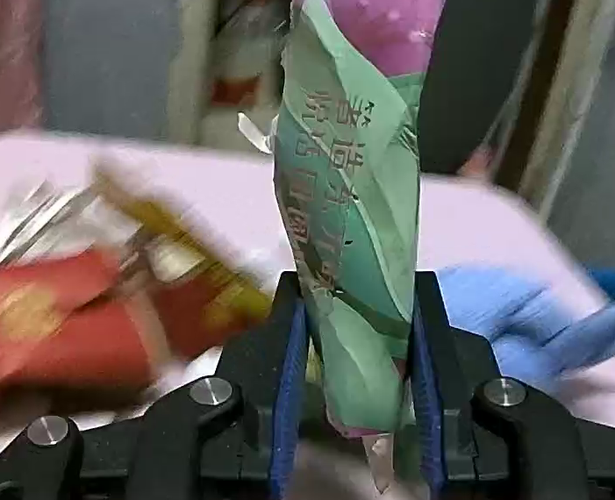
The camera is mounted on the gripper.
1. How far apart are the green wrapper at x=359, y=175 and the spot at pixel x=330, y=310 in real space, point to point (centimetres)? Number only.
2.8
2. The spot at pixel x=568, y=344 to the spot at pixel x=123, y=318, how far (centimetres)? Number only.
18.5
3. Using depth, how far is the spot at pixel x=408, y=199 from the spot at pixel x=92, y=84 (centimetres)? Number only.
78.1
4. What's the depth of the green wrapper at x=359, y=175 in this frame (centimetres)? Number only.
10.2
